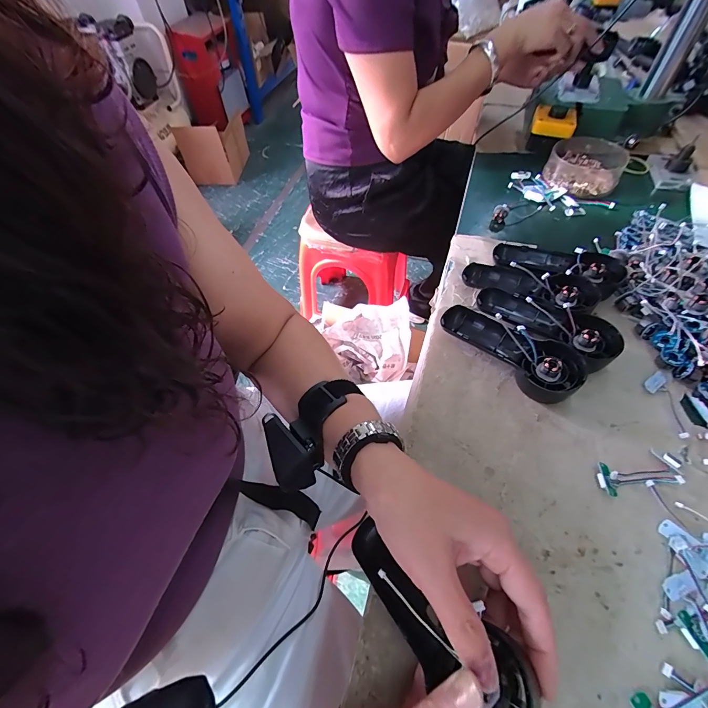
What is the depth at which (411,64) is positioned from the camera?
57.1 centimetres

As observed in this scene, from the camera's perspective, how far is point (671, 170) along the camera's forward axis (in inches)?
22.83

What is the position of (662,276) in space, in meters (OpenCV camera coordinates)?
(0.372, -0.093, 0.419)

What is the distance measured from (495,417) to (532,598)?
17.0 centimetres

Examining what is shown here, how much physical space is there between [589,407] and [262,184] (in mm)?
2120

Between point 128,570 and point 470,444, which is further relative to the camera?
point 470,444

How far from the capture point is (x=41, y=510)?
134 millimetres

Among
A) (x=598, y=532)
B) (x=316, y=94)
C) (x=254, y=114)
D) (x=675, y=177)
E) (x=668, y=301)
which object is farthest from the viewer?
(x=254, y=114)

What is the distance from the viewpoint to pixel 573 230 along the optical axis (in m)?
0.537

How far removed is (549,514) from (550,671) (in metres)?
0.124

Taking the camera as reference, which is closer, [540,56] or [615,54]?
[540,56]

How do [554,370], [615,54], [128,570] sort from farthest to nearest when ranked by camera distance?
[615,54] → [554,370] → [128,570]

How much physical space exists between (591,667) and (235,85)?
2.915 meters

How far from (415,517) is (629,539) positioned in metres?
0.213

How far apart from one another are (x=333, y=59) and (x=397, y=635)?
829 millimetres

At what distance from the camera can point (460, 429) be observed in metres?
0.346

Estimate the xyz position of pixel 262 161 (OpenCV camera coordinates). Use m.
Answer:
(-0.574, -1.205, 2.175)

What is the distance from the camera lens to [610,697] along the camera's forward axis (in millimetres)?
237

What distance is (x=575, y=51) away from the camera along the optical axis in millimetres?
606

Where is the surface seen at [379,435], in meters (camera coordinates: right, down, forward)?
(0.019, 0.060, 0.256)

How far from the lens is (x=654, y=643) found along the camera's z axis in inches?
9.85

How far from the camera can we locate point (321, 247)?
3.247 feet

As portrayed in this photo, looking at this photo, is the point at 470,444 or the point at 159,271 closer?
the point at 159,271
